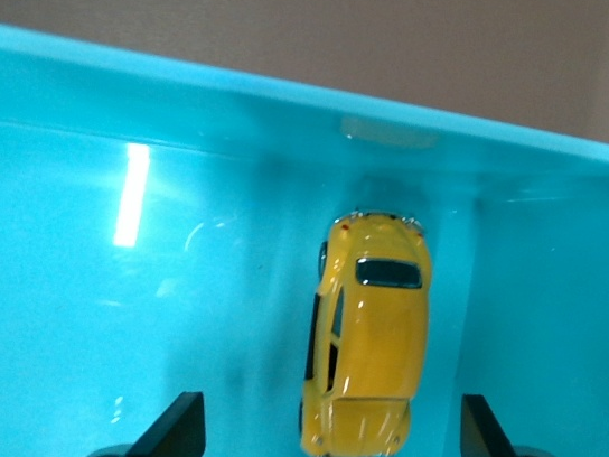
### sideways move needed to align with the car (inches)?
0.5 inches to the right, roughly.

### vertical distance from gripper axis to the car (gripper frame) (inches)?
The car is 0.9 inches up.

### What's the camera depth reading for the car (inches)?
Roughly 5.9 inches.

